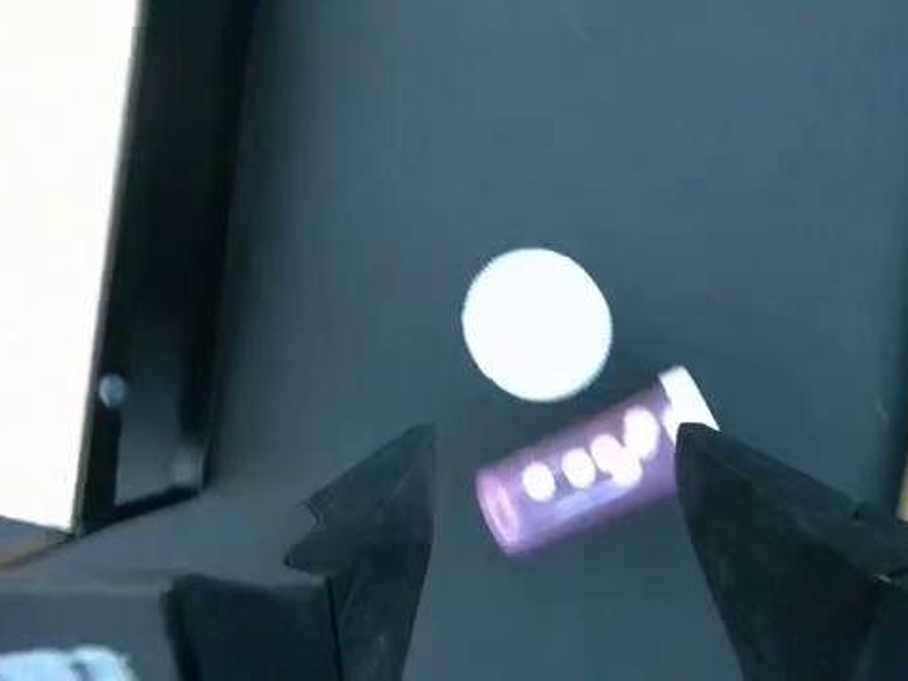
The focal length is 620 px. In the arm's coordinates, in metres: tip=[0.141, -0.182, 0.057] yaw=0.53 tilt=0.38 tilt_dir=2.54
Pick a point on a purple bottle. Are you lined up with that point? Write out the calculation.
Purple bottle: pixel (579, 474)
Going straight down, the gripper lands at: (572, 401)
Gap right in the picture ≈ 0.002 m
Gap up in the picture ≈ -0.018 m
Picture right, in the arm's axes = (cos(yaw), sin(yaw)) = (cos(0.53), sin(0.53)) = (0.863, 0.506)
Picture up, in the arm's axes = (-sin(yaw), cos(yaw)) = (-0.506, 0.863)
Move = gap right · picture right + gap up · picture up = 0.002 · (0.863, 0.506) + (-0.018) · (-0.506, 0.863) = (0.011, -0.015) m
Goal = tip + move = (0.141, -0.182) + (0.011, -0.015) = (0.152, -0.197) m
Length of the move = √(0.011² + (-0.015)²) = 0.019 m
Lined up (within 0.02 m)? 0.019 < 0.02, so yes
